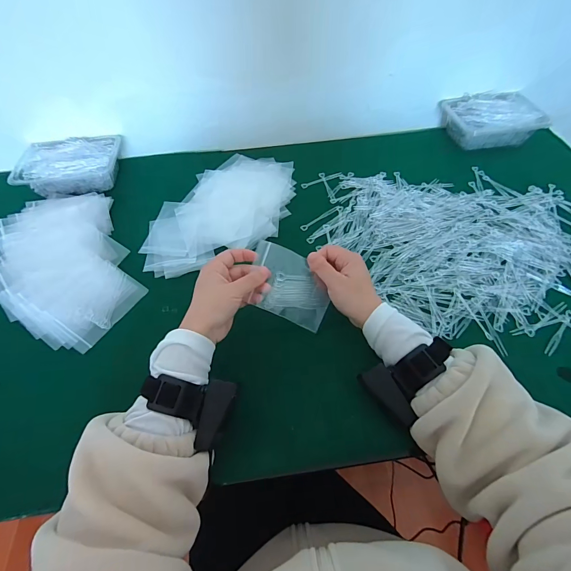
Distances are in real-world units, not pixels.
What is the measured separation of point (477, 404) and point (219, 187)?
0.50 meters

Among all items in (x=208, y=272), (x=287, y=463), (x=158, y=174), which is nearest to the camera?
(x=208, y=272)

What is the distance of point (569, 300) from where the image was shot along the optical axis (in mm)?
459

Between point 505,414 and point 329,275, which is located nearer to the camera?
point 505,414

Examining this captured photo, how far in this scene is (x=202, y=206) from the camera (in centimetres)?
56.3

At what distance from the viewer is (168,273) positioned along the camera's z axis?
496 millimetres

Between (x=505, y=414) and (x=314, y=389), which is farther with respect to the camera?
(x=314, y=389)

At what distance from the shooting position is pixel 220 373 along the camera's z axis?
50.5 cm

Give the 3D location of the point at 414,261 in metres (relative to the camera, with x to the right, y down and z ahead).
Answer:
(0.199, -0.037, 0.501)

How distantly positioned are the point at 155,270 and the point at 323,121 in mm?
599

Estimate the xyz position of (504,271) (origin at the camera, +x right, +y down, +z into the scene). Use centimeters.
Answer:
(32.3, -2.0, 47.8)

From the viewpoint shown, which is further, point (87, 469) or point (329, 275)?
point (329, 275)

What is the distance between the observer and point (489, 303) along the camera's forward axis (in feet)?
1.49

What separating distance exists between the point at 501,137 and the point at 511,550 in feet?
2.14

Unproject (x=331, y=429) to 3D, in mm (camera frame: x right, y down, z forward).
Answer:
(70, 218, 490)

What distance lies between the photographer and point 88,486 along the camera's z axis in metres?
0.28

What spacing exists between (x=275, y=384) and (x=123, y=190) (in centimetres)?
45.0

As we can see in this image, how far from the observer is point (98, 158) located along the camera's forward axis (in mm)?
589

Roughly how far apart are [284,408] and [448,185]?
19.43 inches

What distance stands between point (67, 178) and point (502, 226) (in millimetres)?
748

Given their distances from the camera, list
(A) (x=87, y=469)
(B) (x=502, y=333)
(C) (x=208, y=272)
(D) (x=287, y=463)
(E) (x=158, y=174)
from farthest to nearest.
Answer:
(E) (x=158, y=174) → (D) (x=287, y=463) → (B) (x=502, y=333) → (C) (x=208, y=272) → (A) (x=87, y=469)

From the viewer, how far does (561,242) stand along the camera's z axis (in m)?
0.50

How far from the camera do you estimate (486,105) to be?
0.63 meters
